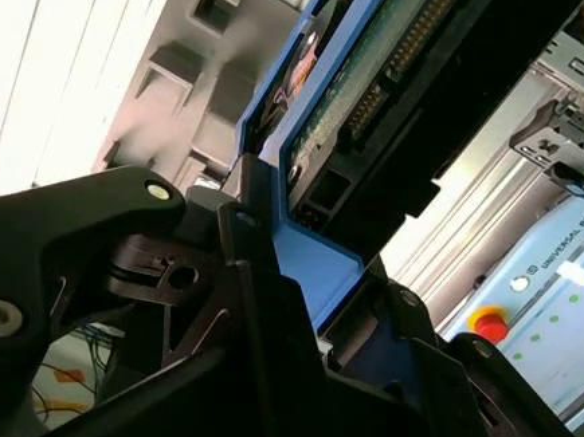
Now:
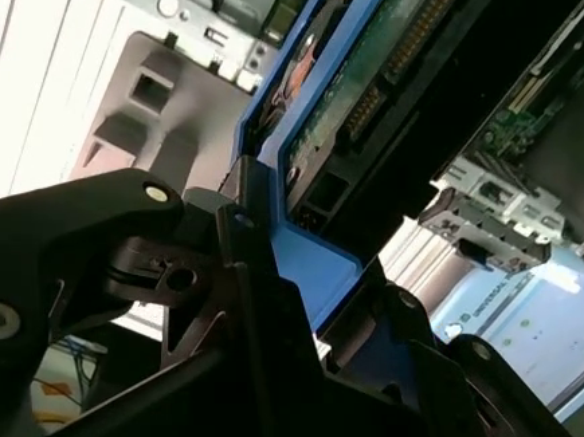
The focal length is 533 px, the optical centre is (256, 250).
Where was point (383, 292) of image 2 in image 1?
on the gripper
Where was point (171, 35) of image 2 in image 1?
out of view
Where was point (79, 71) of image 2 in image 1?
out of view
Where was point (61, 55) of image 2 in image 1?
out of view
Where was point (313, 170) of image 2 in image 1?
moved
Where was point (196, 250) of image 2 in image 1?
on the gripper
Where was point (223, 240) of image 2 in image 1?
on the gripper
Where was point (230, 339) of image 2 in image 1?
on the gripper
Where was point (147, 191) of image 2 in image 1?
on the gripper
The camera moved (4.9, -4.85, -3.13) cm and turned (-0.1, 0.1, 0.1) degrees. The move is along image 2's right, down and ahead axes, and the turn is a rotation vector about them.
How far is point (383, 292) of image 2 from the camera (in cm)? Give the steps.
Same point in image 1: it moves with the camera, so can't triangulate
Depth by eye: about 12.7 cm
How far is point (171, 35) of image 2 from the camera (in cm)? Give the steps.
Same point in image 1: out of view, so can't triangulate
Depth by eye: about 41.9 cm
